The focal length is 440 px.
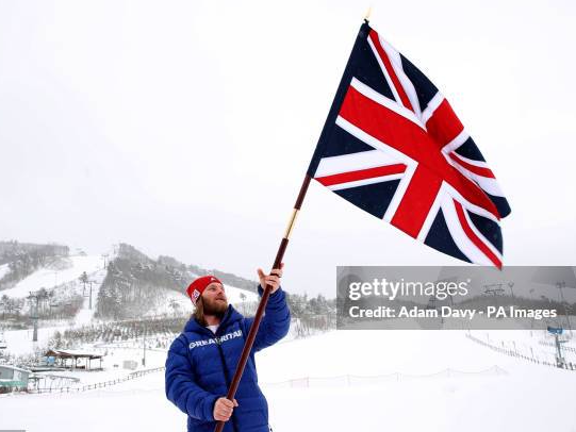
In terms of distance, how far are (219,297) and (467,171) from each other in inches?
99.4

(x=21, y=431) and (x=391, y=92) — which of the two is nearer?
(x=391, y=92)

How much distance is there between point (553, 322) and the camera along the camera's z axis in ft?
251

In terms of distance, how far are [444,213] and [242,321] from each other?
207cm

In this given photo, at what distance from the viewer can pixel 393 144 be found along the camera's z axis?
3953 millimetres

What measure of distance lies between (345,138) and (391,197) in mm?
687

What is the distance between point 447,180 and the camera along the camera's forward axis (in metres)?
4.06

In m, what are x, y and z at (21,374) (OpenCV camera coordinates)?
(-23.97, 14.24, 38.88)

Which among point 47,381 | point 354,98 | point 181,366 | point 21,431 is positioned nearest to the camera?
point 181,366

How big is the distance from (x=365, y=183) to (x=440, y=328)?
252ft

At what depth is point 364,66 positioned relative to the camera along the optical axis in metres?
3.81

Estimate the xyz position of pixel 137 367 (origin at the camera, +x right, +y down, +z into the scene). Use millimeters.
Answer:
(-21456, 21686, 62110)

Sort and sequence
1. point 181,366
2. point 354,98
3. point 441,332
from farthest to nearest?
1. point 441,332
2. point 354,98
3. point 181,366

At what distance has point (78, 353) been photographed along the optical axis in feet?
180

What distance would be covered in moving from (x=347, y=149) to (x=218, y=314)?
68.5 inches

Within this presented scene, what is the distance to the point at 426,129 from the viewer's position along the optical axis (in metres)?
4.11

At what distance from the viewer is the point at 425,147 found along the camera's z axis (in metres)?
4.05

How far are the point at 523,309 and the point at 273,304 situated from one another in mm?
81035

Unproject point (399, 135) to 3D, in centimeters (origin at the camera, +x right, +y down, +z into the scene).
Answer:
(101, -72, 400)

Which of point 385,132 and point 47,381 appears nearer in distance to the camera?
point 385,132

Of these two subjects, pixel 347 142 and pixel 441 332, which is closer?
pixel 347 142

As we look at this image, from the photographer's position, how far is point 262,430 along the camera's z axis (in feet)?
10.2

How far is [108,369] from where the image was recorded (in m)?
58.8
